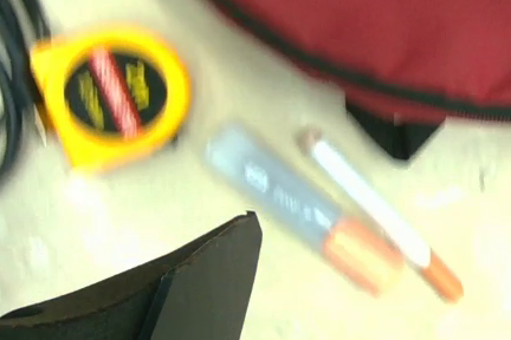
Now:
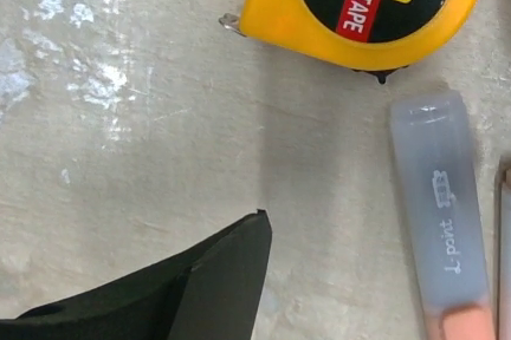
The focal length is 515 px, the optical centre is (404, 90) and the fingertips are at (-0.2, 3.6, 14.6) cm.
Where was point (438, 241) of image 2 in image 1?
[283, 206]
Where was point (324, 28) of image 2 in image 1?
[118, 144]
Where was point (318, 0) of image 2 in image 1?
[103, 133]
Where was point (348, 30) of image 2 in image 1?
[130, 136]
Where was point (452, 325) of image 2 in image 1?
[331, 247]
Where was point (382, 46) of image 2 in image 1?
[155, 130]
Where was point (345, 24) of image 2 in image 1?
[126, 134]
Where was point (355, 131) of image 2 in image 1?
[196, 182]
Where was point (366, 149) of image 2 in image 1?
[211, 186]
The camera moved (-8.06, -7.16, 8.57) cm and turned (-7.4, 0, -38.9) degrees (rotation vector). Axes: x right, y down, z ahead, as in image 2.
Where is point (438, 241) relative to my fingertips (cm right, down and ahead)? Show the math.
Same point in image 1: (283, 206)
Lens distortion: small
Corrected for the turn = (283, 206) rotated by (7.4, 0, 38.9) degrees = (260, 43)
Parallax in y = 43 - 241 = -198 px
Pixels from centre = 43 - 90 = -47 px
Depth = (focal length * move down - pixels from centre * move ahead) / parallax = (515 * (-7.16) - (-47) * 8.57) / (-198) = (-3687.4 - (-402.79)) / (-198) = -3284.61 / (-198) = 16.6 cm
Right of the camera = (x - centre x) * depth / focal length = (438 - 404) * 16.6 / 515 = 1.1 cm
Down from the camera = (y - centre y) * depth / focal length = (241 - 90) * 16.6 / 515 = 4.9 cm
From the fingertips = (right, down, depth) - fingertips = (1.1, 4.9, 16.6) - (-0.2, 3.6, 14.6) = (1.3, 1.3, 2.0) cm
Between the fingers? no
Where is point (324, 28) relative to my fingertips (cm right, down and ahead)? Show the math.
Same point in image 1: (118, 144)
Lens distortion: small
Corrected for the turn = (118, 144) rotated by (7.4, 0, 38.9) degrees = (165, -113)
Parallax in x = 165 - 324 = -159 px
Pixels from centre = 165 - 404 = -239 px
Depth = (focal length * move right - pixels from centre * move ahead) / parallax = (515 * (-8.06) - (-239) * 8.57) / (-159) = (-4150.9 - (-2048.23)) / (-159) = -2102.67 / (-159) = 13.2 cm
Right of the camera = (x - centre x) * depth / focal length = (324 - 404) * 13.2 / 515 = -2.1 cm
Down from the camera = (y - centre y) * depth / focal length = (28 - 90) * 13.2 / 515 = -1.6 cm
From the fingertips = (right, down, depth) - fingertips = (-2.1, -1.6, 13.2) - (-0.2, 3.6, 14.6) = (-1.9, -5.2, -1.4) cm
Between the fingers? no
